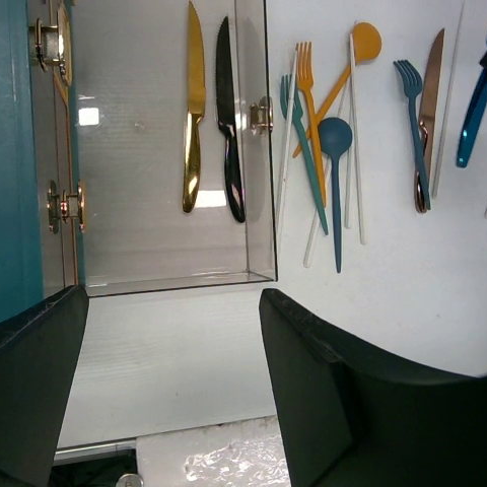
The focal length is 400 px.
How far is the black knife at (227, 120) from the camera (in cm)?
42.3
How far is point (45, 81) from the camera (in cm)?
21.4
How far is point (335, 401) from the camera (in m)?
0.075
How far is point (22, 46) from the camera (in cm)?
17.4
